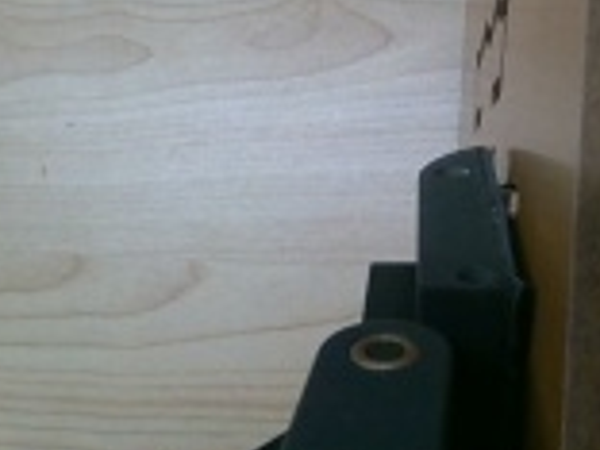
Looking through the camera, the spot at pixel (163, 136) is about 23.0 centimetres away.
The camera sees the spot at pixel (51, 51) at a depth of 24.4 centimetres.
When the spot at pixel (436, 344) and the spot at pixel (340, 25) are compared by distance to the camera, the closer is the spot at pixel (436, 344).
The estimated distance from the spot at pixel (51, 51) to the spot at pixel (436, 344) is 19.6 centimetres.
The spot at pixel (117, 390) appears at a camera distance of 22.6 centimetres.
